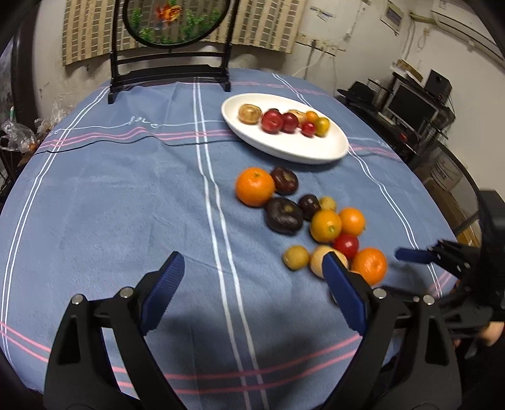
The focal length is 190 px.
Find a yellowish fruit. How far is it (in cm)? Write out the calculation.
Location: (297, 256)
Edge pixels: (285, 264), (307, 250)
Size in pixels = sqrt((307 - 285)**2 + (264 - 250)**2) = 26 px
Actual size ~ 2.5 cm
Distance = focal length * actual size / size in pixels = 190 * 2.5 / 26 = 18.3 cm
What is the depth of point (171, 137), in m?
0.295
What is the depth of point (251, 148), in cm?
30.7
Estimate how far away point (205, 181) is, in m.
0.230
